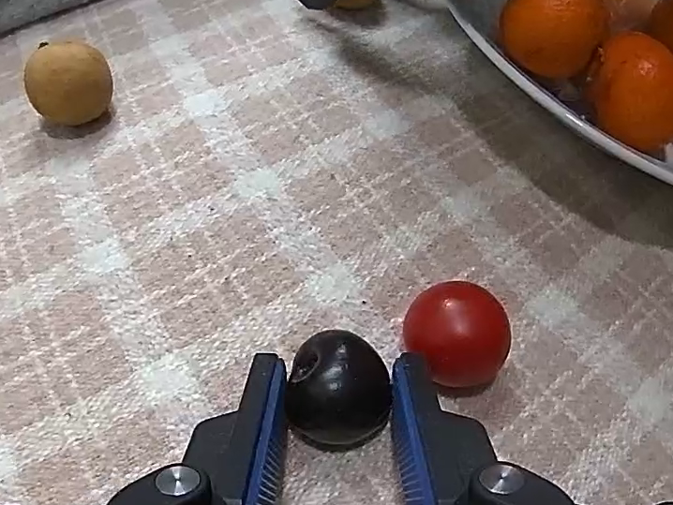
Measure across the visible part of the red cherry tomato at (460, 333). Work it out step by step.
True size ≈ 2.5 cm
Edges: (423, 290), (495, 374)
Apparent size = √((495 - 423)² + (374 - 290)²) = 111 px
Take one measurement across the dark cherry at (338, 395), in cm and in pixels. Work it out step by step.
True size ≈ 2.6 cm
Edges: (338, 331), (338, 449)
Apparent size = 449 - 331 = 118 px
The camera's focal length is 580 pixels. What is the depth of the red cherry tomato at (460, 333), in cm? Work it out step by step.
Distance = focal length × true size / apparent size = 580 × 2.5 / 111 = 13.1 cm
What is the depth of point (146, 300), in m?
0.14
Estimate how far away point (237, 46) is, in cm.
20.3
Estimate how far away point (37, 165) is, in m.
0.16
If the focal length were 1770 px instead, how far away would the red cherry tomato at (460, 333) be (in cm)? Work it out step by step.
Distance = focal length × true size / apparent size = 1770 × 2.5 / 111 = 39.9 cm
